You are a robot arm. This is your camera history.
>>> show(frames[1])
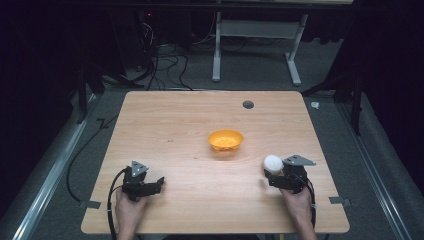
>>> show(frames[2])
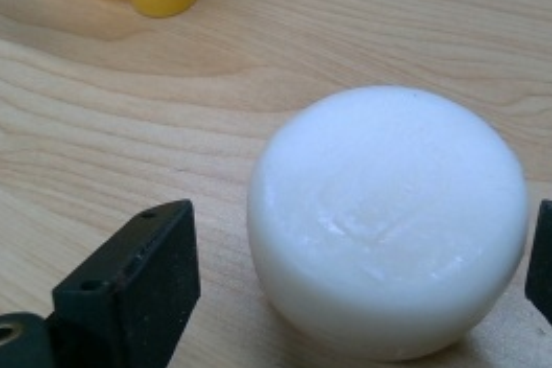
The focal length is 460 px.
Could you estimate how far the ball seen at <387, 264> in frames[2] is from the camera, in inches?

~3.5 inches.

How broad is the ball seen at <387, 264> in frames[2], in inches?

~2.4 inches.

